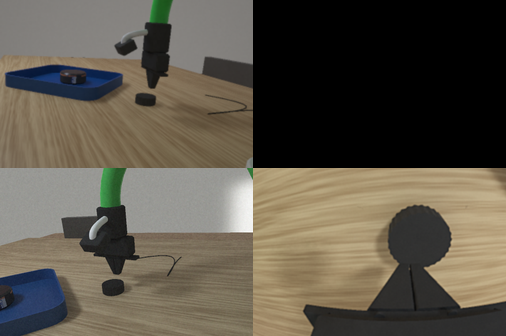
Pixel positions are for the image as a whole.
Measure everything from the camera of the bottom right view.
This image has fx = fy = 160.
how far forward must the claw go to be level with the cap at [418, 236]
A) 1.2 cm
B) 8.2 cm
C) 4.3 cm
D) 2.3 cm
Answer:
D
